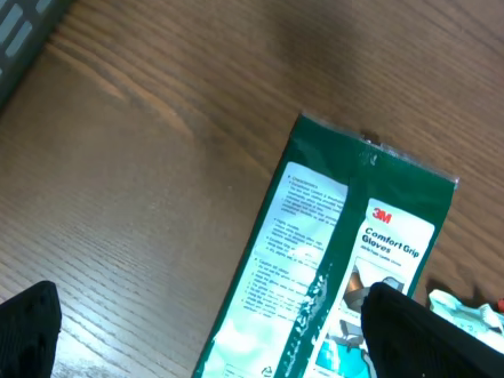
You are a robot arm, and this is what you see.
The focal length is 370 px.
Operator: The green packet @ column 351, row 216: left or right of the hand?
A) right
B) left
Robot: A
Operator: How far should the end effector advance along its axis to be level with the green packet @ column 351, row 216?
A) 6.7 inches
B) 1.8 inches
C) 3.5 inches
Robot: A
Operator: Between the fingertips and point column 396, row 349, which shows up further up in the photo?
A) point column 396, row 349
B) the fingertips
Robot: B
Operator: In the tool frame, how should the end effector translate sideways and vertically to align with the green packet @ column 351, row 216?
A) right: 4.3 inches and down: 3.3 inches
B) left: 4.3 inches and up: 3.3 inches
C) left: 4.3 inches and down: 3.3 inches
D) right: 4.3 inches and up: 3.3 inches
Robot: A
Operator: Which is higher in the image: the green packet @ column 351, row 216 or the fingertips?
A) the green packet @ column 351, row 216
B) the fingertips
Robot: A
